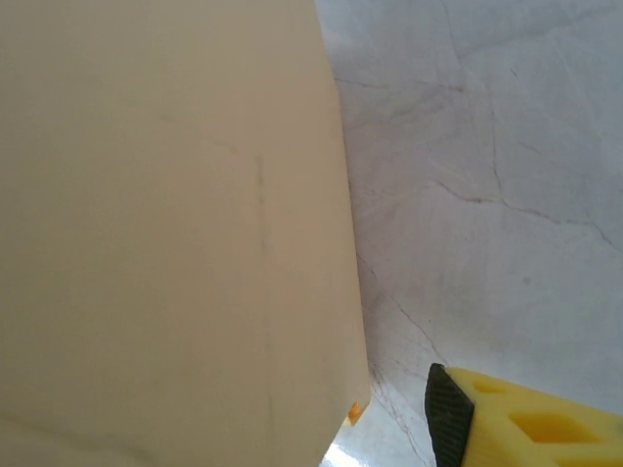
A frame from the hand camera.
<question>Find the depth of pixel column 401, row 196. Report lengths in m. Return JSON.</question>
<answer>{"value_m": 0.191}</answer>
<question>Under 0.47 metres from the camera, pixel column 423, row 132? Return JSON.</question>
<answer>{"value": true}</answer>
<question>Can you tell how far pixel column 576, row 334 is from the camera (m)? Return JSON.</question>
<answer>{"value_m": 0.160}</answer>
